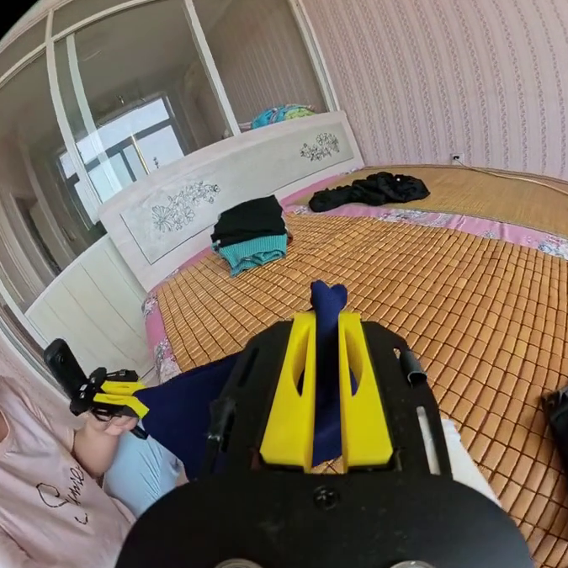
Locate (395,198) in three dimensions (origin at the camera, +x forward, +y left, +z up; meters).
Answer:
(0.944, -0.483, 0.396)

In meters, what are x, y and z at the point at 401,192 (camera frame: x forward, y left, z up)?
(0.947, -0.516, 0.431)

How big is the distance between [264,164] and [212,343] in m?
1.28

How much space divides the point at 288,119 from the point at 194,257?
48.62 inches

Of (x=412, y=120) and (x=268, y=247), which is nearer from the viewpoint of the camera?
(x=268, y=247)

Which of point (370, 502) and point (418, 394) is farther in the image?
point (418, 394)

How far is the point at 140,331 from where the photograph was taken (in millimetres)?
1406

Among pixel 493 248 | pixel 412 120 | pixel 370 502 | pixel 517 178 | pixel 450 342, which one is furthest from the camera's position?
pixel 412 120

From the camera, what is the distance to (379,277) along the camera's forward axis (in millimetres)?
571

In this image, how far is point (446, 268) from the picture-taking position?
0.49m

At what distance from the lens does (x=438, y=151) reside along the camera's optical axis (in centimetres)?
131.8

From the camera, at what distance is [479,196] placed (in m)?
0.77

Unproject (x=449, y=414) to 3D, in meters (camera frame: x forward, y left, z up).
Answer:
(0.250, -0.234, -0.186)

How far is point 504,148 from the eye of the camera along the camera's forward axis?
3.019 ft

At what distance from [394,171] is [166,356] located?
1.72 meters

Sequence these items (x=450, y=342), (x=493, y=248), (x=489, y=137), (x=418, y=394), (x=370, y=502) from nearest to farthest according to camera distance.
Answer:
(x=370, y=502), (x=418, y=394), (x=450, y=342), (x=493, y=248), (x=489, y=137)

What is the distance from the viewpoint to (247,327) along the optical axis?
0.61 metres

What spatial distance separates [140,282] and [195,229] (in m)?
0.43

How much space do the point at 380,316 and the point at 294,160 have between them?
1.46 metres

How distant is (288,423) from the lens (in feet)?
0.20

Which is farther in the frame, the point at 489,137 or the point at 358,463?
the point at 489,137

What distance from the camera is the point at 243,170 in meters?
1.43

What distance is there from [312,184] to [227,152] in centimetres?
64.4
